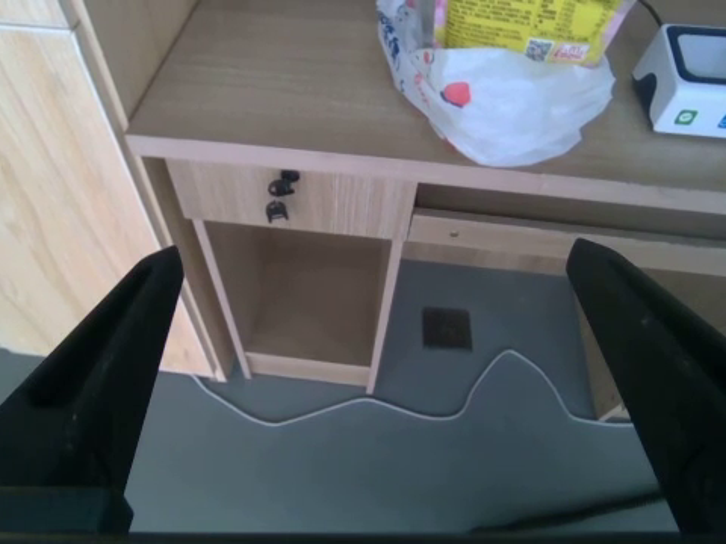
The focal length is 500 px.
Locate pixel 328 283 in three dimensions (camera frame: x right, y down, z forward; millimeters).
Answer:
(-76, 26, 1079)

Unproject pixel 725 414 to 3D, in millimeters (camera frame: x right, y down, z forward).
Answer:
(55, 22, 80)

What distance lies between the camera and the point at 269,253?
1076 millimetres

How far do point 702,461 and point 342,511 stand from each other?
963 mm

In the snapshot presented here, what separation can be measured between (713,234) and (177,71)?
0.661m

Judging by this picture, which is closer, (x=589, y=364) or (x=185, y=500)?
(x=185, y=500)

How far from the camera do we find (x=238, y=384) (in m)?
1.066

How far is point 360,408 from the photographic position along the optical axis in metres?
1.058

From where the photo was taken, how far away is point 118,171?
1.814ft

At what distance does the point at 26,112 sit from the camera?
1.627ft

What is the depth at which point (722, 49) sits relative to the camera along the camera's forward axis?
563 mm

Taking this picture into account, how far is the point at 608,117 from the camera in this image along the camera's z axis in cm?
58.0

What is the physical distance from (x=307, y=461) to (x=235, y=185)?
0.638 metres

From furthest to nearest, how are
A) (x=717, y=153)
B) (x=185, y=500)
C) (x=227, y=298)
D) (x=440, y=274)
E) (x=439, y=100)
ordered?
1. (x=440, y=274)
2. (x=185, y=500)
3. (x=227, y=298)
4. (x=717, y=153)
5. (x=439, y=100)

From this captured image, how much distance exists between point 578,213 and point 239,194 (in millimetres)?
398

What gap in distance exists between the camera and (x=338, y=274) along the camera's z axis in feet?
3.586

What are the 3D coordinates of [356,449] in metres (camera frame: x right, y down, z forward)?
(-0.016, 0.362, 1.010)

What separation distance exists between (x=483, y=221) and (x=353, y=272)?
0.523 meters

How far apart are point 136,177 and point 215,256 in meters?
0.187

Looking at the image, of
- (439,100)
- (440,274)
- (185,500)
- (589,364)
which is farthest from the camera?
(440,274)

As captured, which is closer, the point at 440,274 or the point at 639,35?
the point at 639,35

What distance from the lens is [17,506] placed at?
0.061 meters

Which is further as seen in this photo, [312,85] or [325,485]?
[325,485]
